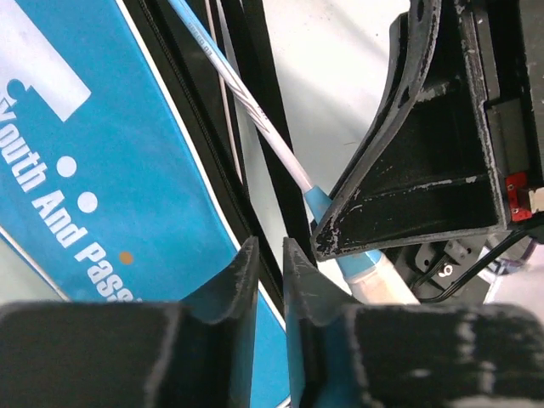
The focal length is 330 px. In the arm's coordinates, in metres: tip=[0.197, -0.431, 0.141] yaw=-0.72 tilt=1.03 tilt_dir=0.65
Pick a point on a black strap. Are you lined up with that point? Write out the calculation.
Black strap: at (248, 30)
Where the gripper would land if it went straight down: (224, 242)
Error right in the image ≈ 0.017 m
Error up in the image ≈ 0.180 m
Image right, in the arm's axes = (cos(yaw), sin(yaw)) = (cos(-0.72), sin(-0.72)) = (0.752, -0.659)
Image up, in the arm's axes = (-sin(yaw), cos(yaw)) = (0.659, 0.752)
Move = error right · image right + error up · image up = 0.017 · (0.752, -0.659) + 0.180 · (0.659, 0.752) = (0.131, 0.124) m
Goal = tip + move = (0.197, -0.431) + (0.131, 0.124) = (0.328, -0.307) m
Length of the move = √(0.131² + 0.124²) = 0.180 m
Lined up (within 0.02 m)? 0.180 ≥ 0.02, so no
